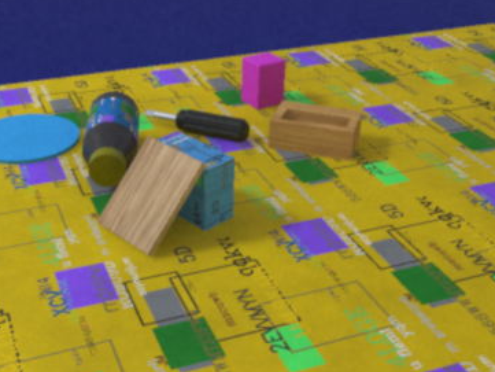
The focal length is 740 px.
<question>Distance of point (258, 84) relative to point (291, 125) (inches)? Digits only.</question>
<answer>3.8</answer>
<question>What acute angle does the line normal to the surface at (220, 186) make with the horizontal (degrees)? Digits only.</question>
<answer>0</answer>
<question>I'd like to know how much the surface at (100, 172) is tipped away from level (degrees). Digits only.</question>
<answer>90</answer>
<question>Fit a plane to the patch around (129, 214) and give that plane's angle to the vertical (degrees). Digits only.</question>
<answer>45</answer>
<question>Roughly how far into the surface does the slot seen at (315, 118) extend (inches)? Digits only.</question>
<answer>0.4</answer>
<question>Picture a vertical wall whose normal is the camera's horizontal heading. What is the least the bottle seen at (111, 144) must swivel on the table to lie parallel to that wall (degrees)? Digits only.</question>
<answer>85</answer>
